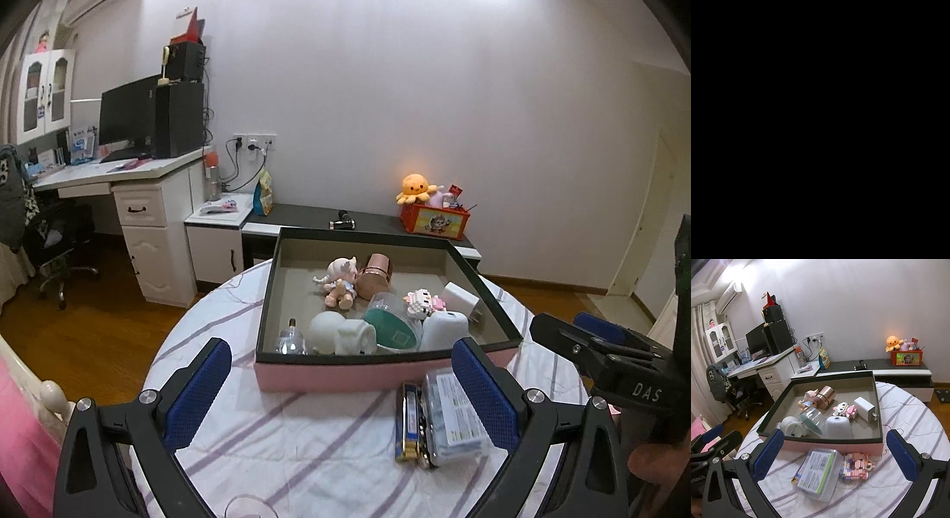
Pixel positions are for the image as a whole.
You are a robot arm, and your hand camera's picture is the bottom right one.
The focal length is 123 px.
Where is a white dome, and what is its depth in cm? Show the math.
Position in the image: (837, 427)
Edge pixels: (825, 427), (851, 428)
Size in pixels = sqrt((851 - 825)**2 + (428 - 427)**2) = 26 px
Real size ~ 5.0 cm
Depth = focal length * real size / size in pixels = 123 * 5.0 / 26 = 23.7 cm
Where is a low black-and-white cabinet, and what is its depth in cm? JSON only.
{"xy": [896, 372], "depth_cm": 100.1}
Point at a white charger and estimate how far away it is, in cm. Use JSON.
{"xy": [864, 406], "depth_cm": 26.4}
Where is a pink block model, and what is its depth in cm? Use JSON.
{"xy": [855, 466], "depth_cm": 17.9}
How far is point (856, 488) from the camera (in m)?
0.16
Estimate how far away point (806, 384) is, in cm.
42.2
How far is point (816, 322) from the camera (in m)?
1.24
